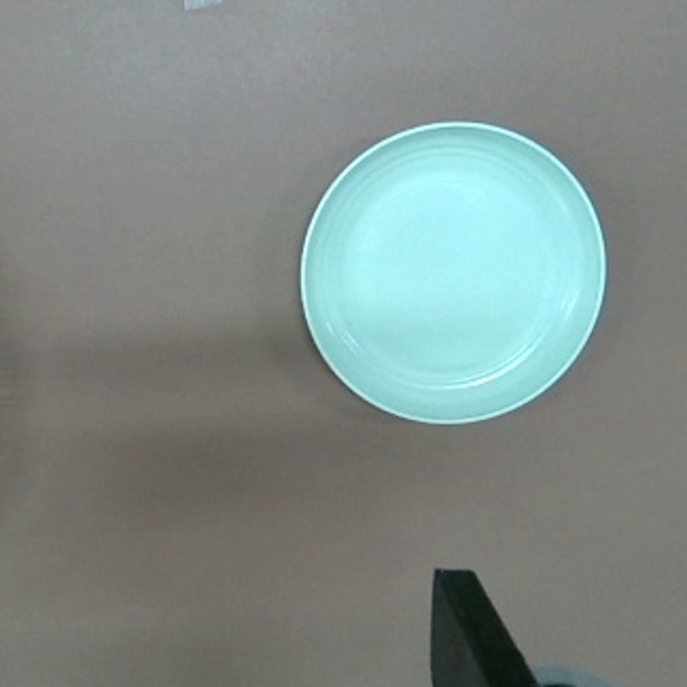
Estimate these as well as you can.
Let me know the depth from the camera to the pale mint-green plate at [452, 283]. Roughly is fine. ~0.55 m
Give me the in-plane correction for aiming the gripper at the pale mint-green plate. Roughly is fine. 0.15 m right; 0.02 m up
